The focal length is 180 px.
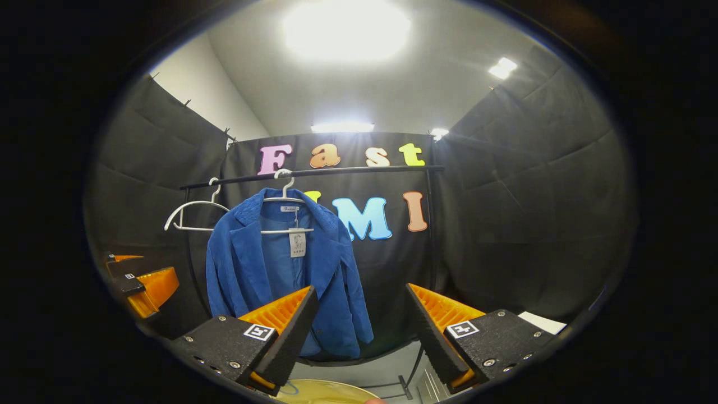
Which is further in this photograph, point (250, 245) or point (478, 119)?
point (478, 119)

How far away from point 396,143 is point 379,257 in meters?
1.015

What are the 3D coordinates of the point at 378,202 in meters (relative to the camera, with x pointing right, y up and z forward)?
(0.117, 0.023, 1.121)

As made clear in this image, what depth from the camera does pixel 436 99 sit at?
7.138ft

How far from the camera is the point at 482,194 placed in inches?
31.61

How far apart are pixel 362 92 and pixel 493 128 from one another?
2.154 m

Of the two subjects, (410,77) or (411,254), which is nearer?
(411,254)

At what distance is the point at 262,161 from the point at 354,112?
81.98 inches

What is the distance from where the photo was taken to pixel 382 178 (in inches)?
47.63

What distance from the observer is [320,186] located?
116.5 centimetres

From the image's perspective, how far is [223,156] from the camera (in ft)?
3.837

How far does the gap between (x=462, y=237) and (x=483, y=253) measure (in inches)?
7.89

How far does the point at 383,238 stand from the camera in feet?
3.412

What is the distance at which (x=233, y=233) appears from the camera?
0.325m

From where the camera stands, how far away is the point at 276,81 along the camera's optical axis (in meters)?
1.683

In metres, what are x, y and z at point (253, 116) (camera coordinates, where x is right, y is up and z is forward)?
(-1.810, 1.721, 2.289)

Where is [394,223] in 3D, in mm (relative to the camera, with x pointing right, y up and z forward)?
(210, -121, 1078)

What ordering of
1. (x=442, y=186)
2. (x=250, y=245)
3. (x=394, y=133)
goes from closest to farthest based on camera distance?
(x=250, y=245)
(x=442, y=186)
(x=394, y=133)

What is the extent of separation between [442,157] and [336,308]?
1.280 meters

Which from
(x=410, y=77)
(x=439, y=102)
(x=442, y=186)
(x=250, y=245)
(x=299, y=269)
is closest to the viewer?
(x=250, y=245)

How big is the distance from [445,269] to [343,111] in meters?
2.859

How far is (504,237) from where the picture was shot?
631mm

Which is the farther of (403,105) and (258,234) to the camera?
(403,105)
